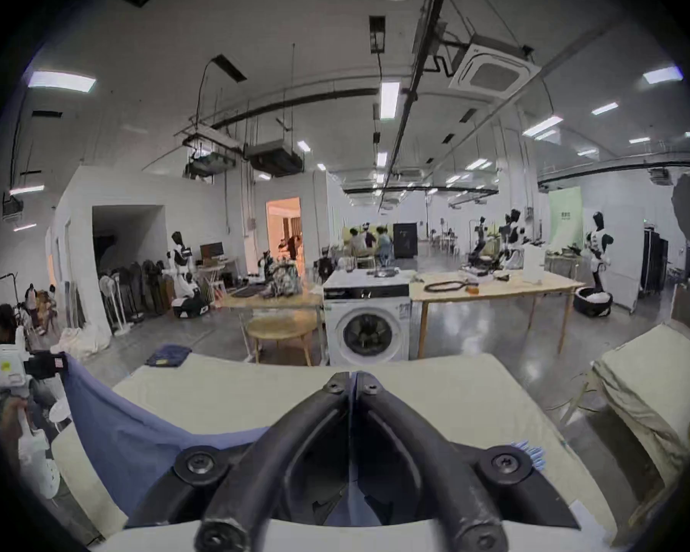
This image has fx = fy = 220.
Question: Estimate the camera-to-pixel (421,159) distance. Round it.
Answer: 8.1 metres

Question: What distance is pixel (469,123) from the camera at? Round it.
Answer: 5.9 metres

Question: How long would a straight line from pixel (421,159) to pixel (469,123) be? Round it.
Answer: 2.7 metres

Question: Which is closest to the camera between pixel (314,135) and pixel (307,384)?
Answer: Pixel (307,384)

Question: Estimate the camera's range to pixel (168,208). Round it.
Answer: 3.8 metres

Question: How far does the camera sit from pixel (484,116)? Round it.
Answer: 5.1 metres

